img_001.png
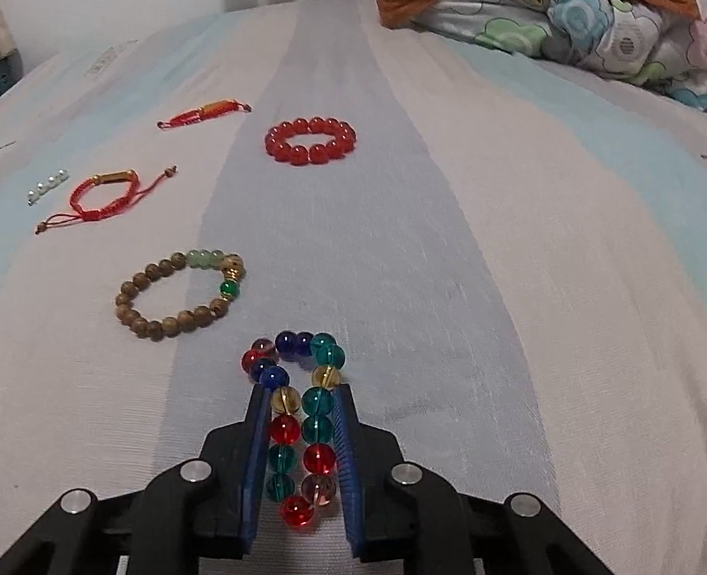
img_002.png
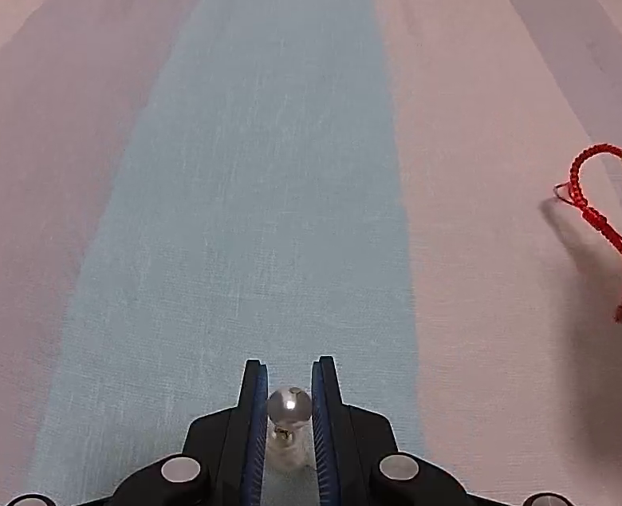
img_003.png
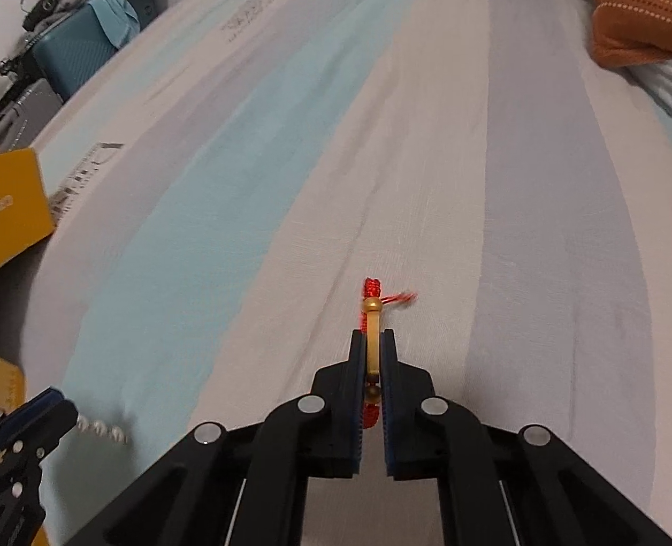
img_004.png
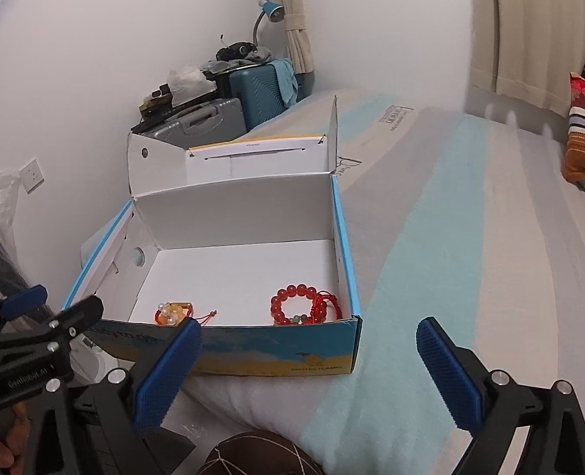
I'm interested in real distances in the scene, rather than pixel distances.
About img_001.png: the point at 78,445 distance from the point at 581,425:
20 centimetres.
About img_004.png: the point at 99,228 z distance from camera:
87 centimetres.
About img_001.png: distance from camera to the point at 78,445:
12 centimetres.
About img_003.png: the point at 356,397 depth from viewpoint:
9 centimetres.
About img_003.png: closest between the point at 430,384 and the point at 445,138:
The point at 430,384.
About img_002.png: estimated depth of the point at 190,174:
24 centimetres.
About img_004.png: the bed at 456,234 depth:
40 centimetres.
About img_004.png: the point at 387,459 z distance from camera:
18 centimetres.
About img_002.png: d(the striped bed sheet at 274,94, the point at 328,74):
4 centimetres.
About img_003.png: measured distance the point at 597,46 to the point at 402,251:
52 centimetres.
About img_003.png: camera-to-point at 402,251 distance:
22 centimetres.
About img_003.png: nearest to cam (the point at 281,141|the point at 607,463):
The point at 607,463.
